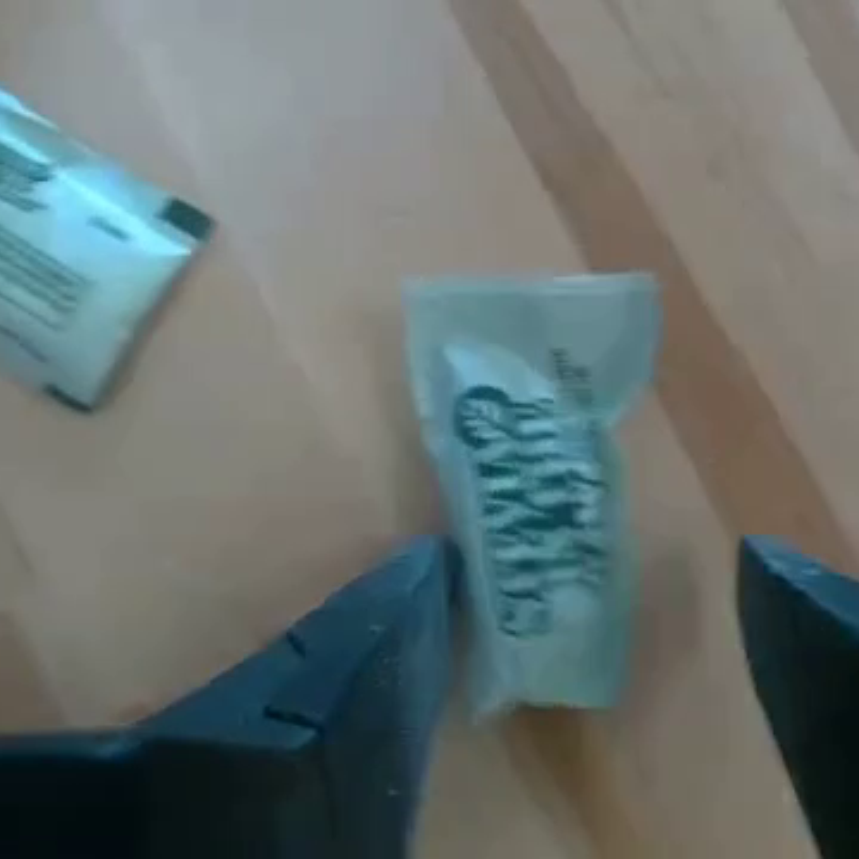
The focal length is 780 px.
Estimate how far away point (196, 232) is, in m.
0.110
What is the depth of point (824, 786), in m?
0.082
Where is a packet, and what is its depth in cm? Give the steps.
Position in the image: (533, 347)
Opposite edges: (531, 279), (547, 706)
Span in pixels = √((547 − 531)² + (706 − 279)²) = 427 px
True span ≈ 6.1 cm
Distance = focal length × true span ÷ span in pixels = 780 × 6.1 ÷ 427 = 11.1 cm
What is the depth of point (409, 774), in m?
0.084
